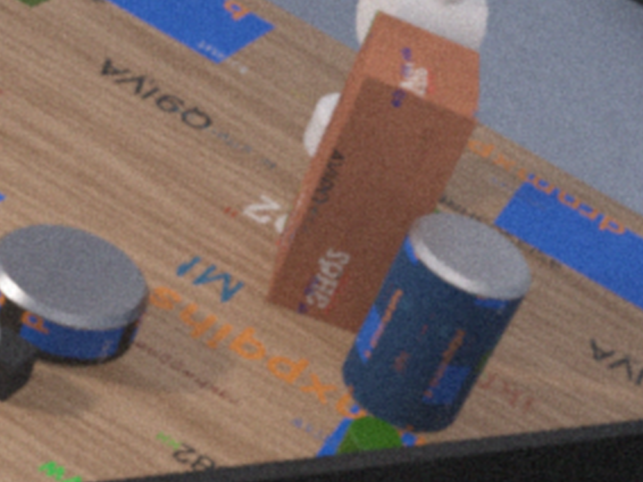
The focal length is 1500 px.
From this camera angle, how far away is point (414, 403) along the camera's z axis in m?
0.834

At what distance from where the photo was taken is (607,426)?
2.607 ft

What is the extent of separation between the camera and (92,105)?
3.338ft

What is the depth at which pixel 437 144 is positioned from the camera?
0.842m

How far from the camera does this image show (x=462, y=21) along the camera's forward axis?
100.9 cm

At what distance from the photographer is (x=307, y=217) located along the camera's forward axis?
0.874m

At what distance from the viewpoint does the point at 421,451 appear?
717mm

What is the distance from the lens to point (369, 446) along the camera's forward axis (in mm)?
766
